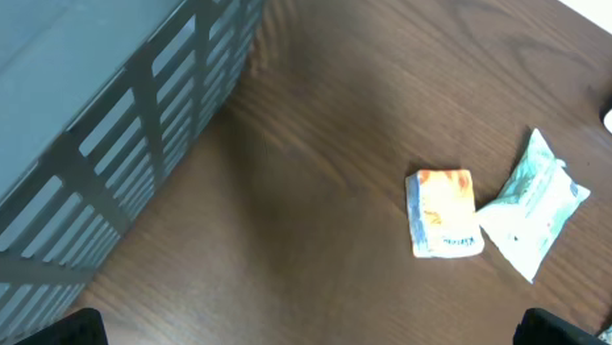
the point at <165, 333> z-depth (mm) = 315
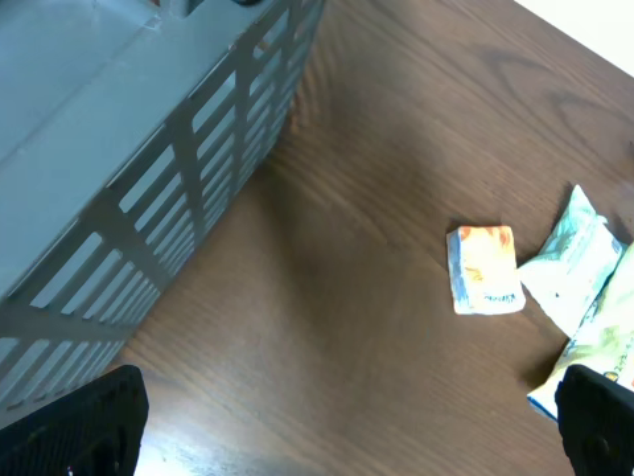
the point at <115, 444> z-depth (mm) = 88
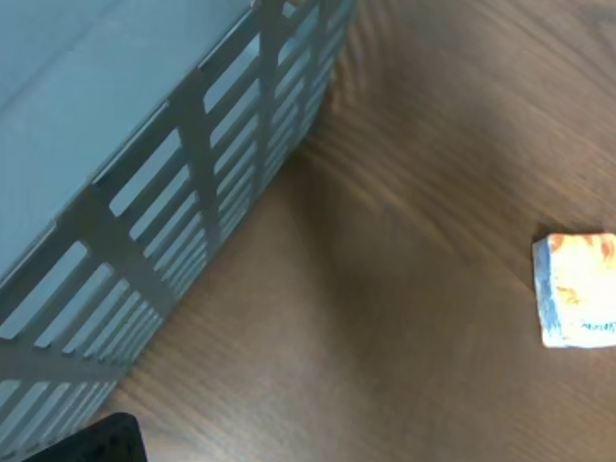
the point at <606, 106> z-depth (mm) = 413
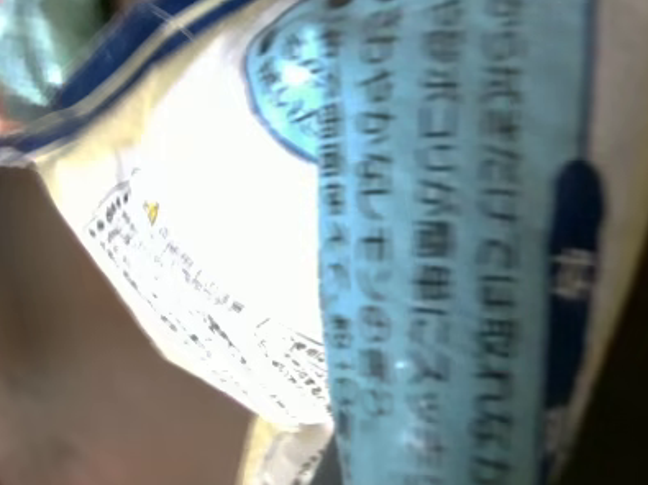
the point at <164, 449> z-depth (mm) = 241
